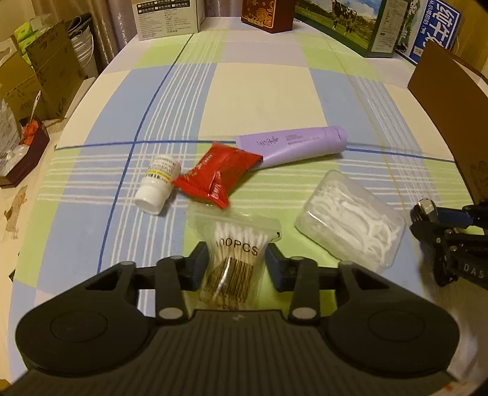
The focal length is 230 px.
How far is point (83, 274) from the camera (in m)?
0.153
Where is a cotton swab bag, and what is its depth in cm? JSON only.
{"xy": [236, 244], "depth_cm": 14.3}
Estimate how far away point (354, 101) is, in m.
0.274
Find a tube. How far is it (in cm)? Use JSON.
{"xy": [293, 145], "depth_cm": 20.9}
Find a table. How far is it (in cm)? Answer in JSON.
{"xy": [259, 100], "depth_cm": 26.2}
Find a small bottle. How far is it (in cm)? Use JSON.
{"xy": [159, 183], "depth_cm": 17.5}
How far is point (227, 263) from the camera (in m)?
0.135
